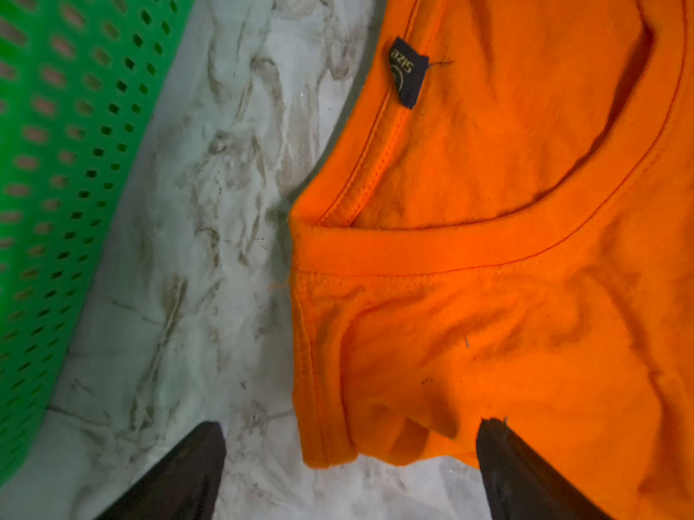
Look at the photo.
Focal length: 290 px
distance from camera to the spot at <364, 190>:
4.9 inches
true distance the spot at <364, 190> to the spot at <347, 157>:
0.6 inches
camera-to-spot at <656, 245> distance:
4.7 inches
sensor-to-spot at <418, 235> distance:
4.7 inches
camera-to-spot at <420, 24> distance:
4.7 inches
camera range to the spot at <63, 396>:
5.6 inches
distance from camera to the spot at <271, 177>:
5.1 inches
